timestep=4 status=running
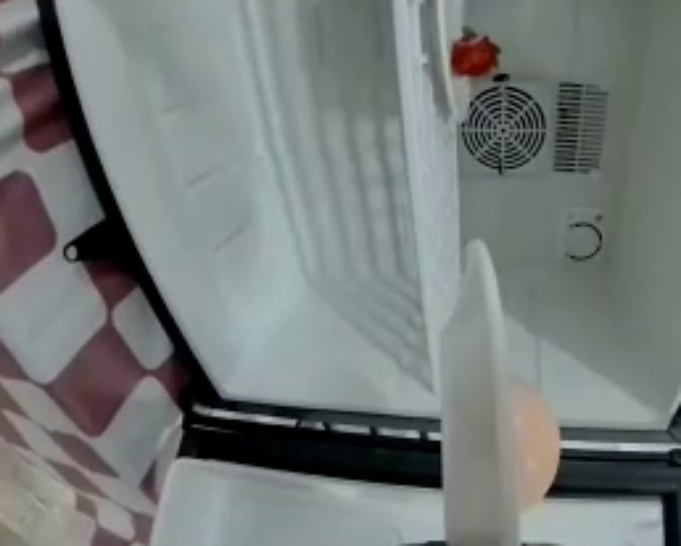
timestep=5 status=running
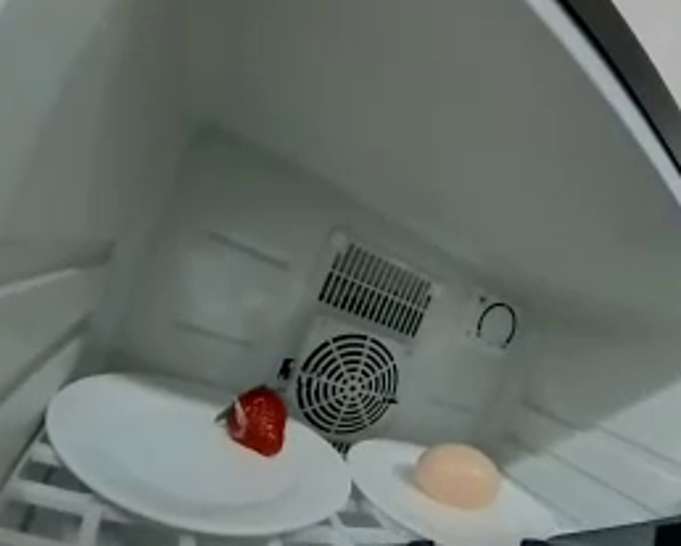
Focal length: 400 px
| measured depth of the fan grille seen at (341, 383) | 0.285 meters |
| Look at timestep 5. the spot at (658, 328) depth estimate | 0.233 meters |
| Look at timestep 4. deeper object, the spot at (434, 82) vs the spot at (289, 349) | the spot at (289, 349) |
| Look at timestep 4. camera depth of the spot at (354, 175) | 0.452 meters |
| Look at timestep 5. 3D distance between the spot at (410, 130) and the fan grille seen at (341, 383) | 0.185 meters |
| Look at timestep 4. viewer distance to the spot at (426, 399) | 0.315 meters |
